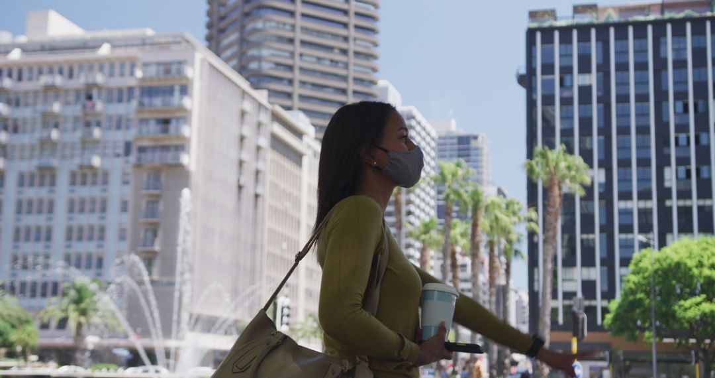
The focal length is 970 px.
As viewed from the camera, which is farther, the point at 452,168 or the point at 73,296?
the point at 73,296

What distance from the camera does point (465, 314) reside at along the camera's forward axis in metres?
2.91

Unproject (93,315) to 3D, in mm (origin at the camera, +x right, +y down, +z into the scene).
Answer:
(-20845, 9992, 76250)

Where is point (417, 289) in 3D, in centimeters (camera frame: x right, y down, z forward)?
(16, 27, 265)

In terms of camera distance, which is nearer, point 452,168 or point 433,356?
point 433,356

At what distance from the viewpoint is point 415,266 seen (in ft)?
9.28

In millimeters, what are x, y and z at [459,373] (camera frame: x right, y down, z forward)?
(7287, 13221, 69375)

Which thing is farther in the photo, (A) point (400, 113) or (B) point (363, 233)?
(A) point (400, 113)

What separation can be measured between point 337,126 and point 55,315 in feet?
249

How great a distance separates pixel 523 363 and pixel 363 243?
2727 inches

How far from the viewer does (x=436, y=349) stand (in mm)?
2523

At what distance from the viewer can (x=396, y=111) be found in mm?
2924

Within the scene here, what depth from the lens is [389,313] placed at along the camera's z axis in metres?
2.61

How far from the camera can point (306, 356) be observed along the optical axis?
242 centimetres

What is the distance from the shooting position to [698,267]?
64.3 metres

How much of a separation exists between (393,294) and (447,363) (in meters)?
57.8

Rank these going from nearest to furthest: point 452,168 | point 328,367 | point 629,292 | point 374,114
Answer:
point 328,367, point 374,114, point 452,168, point 629,292

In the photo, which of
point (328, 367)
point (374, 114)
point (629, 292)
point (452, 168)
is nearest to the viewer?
point (328, 367)

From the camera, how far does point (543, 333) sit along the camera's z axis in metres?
51.2

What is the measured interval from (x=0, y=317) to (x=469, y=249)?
39497 millimetres

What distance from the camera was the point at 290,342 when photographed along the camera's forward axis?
249 cm

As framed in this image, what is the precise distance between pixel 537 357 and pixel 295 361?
0.88 m

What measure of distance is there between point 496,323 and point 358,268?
26.9 inches
